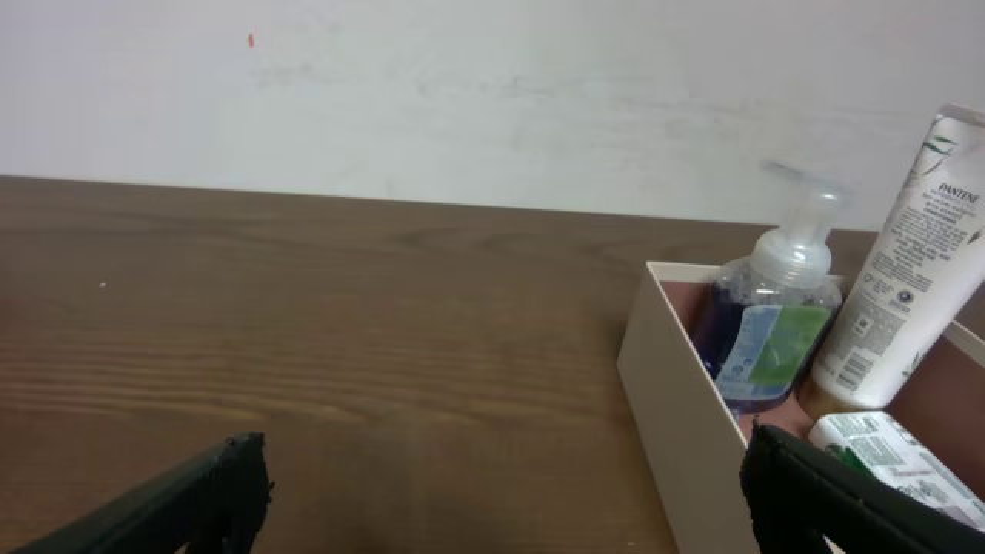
For the fingertips to be even with the tube, the arm must advance 18.4cm.
The lateral offset of the tube from the gripper fingertips is 24.3cm right.
